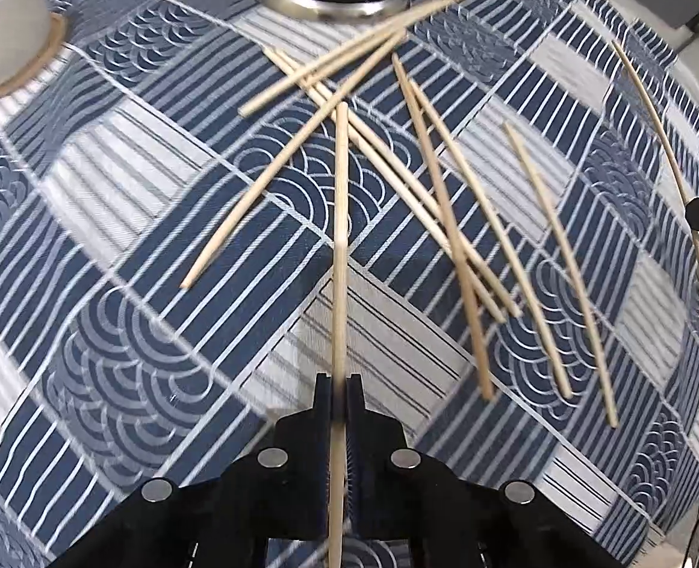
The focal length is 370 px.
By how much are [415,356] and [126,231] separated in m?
0.141

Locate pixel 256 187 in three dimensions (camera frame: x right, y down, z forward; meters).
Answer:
(-0.040, -0.041, 0.152)

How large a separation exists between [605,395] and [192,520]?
0.697 feet

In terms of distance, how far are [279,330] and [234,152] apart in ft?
0.284

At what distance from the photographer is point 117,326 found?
0.136m

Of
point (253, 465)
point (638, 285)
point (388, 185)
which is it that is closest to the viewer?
point (253, 465)

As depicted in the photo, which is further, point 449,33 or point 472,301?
point 449,33

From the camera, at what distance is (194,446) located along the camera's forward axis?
132mm

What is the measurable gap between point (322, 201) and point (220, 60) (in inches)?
4.23

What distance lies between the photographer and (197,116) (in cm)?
16.3

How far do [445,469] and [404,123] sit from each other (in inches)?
6.54

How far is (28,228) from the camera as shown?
5.31 inches

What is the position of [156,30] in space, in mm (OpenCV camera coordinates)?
(-120, -163, 171)

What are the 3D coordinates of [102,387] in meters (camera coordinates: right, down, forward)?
(-0.106, 0.044, 0.129)

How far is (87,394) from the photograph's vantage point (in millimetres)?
127

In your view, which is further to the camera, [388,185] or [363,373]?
[388,185]

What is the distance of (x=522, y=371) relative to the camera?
165 mm

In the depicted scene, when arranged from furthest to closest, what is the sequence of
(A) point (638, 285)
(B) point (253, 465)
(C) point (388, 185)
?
(A) point (638, 285) → (C) point (388, 185) → (B) point (253, 465)

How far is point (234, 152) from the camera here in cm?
16.2

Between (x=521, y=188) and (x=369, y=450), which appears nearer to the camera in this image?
(x=369, y=450)

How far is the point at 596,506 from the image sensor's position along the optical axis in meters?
0.157

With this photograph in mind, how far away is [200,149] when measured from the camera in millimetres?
160

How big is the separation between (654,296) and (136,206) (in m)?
0.318
